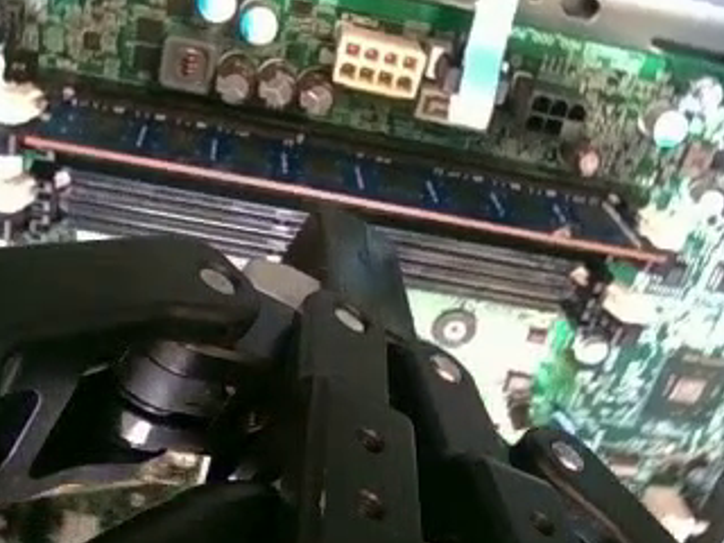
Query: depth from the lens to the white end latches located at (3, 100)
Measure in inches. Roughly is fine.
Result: Looks like 7 in.
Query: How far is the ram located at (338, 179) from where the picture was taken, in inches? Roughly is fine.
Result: About 7 in from the camera.
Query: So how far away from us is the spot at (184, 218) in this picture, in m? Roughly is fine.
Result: Around 0.20 m.
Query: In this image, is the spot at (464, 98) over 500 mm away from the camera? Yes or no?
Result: No.
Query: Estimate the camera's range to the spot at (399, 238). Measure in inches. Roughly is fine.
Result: Its depth is about 9 in.
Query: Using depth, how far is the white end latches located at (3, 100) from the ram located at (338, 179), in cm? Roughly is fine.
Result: Estimated: 7 cm.
